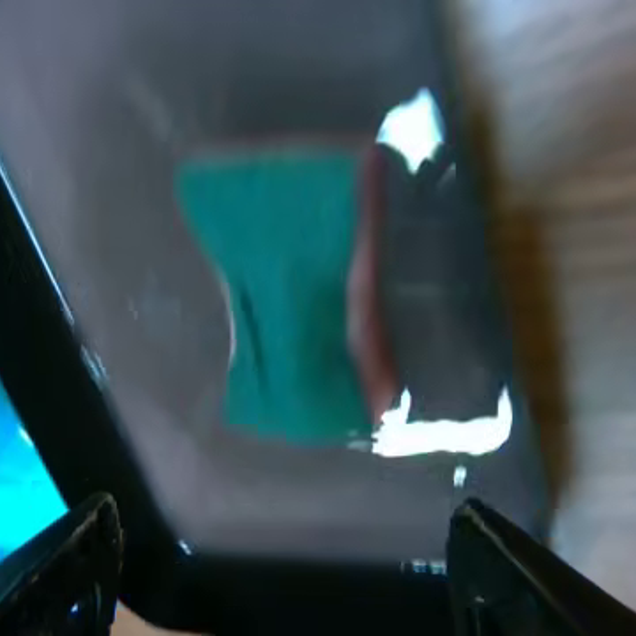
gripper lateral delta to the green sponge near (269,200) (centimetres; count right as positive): -0.5
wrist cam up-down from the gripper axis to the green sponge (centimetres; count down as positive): -2.7
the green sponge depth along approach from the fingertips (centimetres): 11.7
